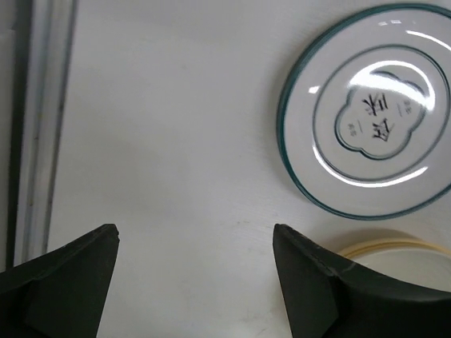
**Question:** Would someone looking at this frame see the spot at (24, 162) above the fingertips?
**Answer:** yes

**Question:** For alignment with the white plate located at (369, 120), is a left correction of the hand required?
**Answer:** no

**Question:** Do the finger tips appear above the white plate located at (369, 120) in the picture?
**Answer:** no

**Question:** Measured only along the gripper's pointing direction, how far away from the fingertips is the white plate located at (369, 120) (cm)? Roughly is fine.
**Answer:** 15 cm

